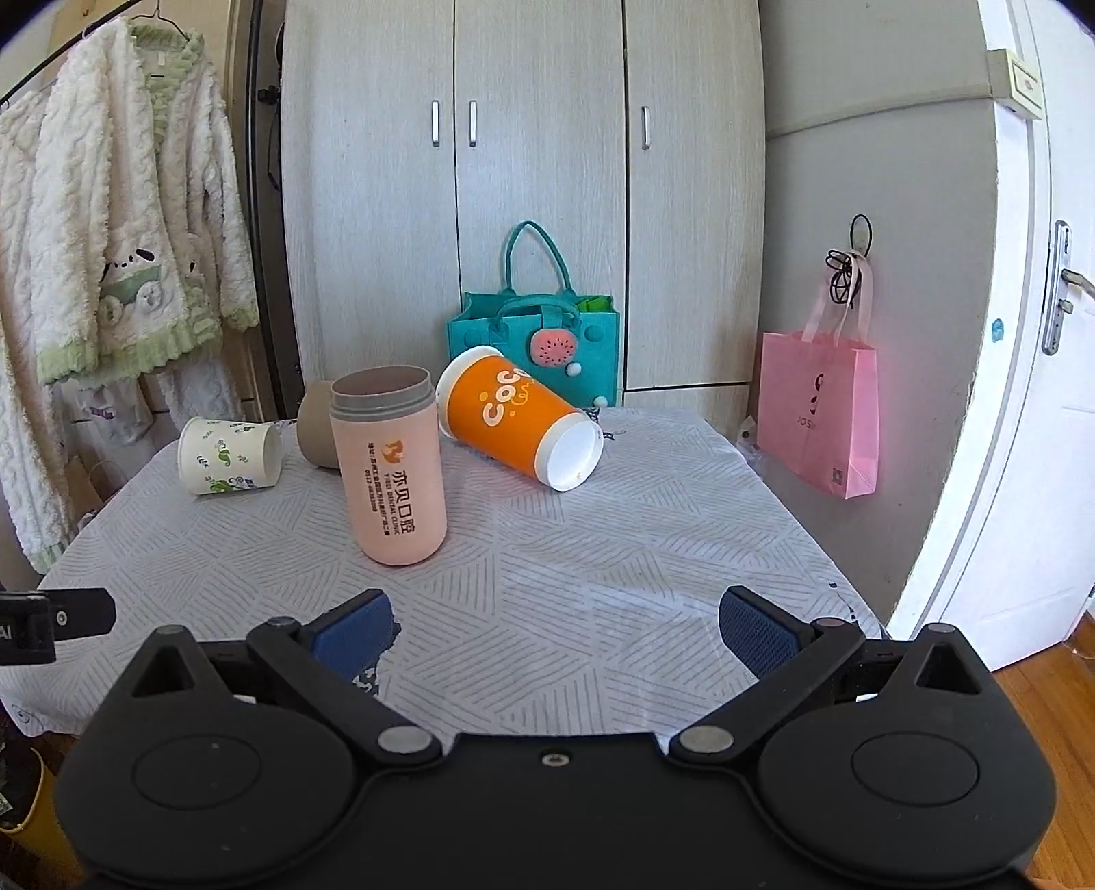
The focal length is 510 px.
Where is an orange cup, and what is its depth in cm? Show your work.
Location: (492, 406)
Edges: (492, 456), (544, 385)
Size in pixels = √((544 − 492)² + (456 − 385)²) = 88 px
True size ≈ 6.9 cm
Distance from the camera = focal length × true size / size in pixels = 510 × 6.9 / 88 = 40.0 cm
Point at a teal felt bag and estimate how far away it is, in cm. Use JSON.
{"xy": [564, 338], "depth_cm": 84.0}
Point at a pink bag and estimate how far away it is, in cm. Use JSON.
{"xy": [819, 381], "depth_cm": 84.1}
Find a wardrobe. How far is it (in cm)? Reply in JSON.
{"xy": [435, 124], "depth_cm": 80.7}
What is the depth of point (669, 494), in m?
0.39
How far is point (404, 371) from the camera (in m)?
0.29
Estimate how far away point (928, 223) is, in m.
0.56
